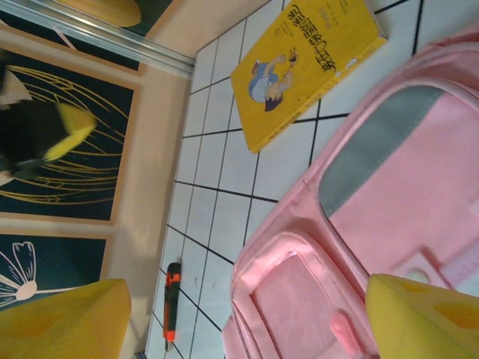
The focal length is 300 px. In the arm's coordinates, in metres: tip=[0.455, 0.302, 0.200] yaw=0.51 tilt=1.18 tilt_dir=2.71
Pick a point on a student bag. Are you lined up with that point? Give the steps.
Student bag: at (389, 188)
Spot straight below the gripper: (430, 292)
Offset right in the picture ≈ -0.009 m
Offset up in the picture ≈ 0.062 m
Picture right, in the arm's axes = (cos(yaw), sin(yaw)) = (cos(0.51), sin(0.51)) = (0.873, 0.488)
Picture up, in the arm's axes = (-sin(yaw), cos(yaw)) = (-0.488, 0.873)
Move = offset right × picture right + offset up × picture up = -0.009 × (0.873, 0.488) + 0.062 × (-0.488, 0.873) = (-0.038, 0.050) m
Goal = tip + move = (0.455, 0.302) + (-0.038, 0.050) = (0.417, 0.352) m
Distance to move = √((-0.038)² + 0.050²) = 0.063 m
Lined up (within 0.02 m)? 0.063 ≥ 0.02, so no
